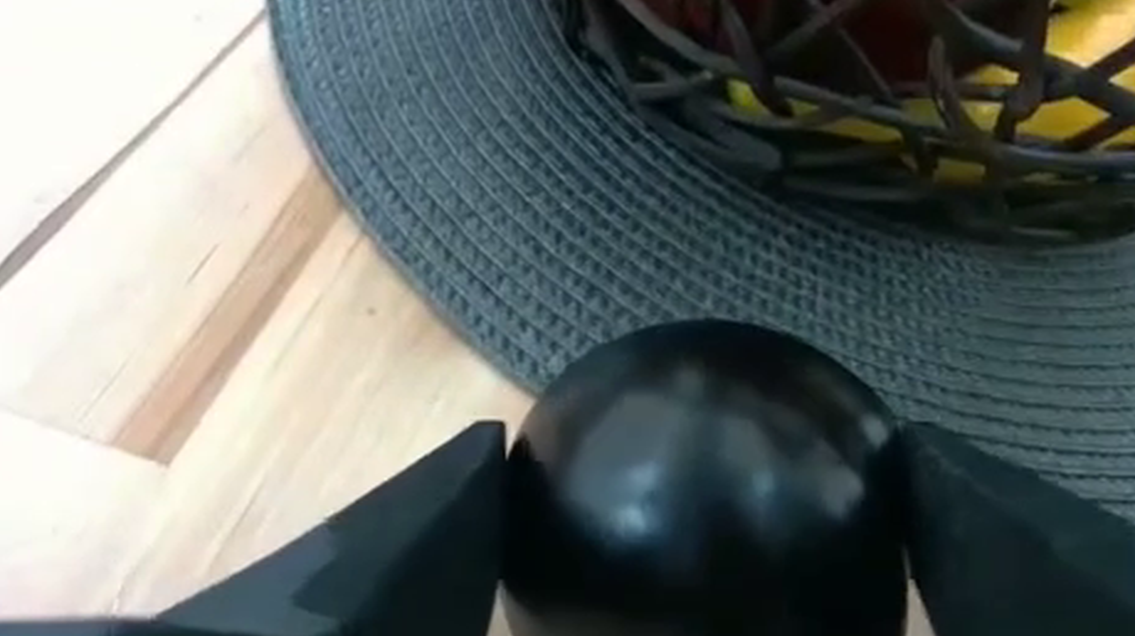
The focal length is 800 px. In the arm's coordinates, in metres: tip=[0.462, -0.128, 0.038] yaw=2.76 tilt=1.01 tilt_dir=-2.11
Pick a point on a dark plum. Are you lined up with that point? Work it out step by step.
Dark plum: pixel (697, 516)
Going straight down, the gripper lands at: (705, 461)
Error right in the image ≈ -0.006 m
Error up in the image ≈ -0.013 m
Image right, in the arm's axes = (cos(yaw), sin(yaw)) = (cos(2.76), sin(2.76)) = (-0.928, 0.372)
Image up, in the arm's axes = (-sin(yaw), cos(yaw)) = (-0.372, -0.928)
Move = error right · image right + error up · image up = -0.006 · (-0.928, 0.372) + (-0.013) · (-0.372, -0.928) = (0.010, 0.010) m
New position = tip + move = (0.462, -0.128) + (0.010, 0.010) = (0.472, -0.118) m
Distance to move = √(0.010² + 0.010²) = 0.014 m
Lined up (within 0.02 m)? 0.014 < 0.02, so yes
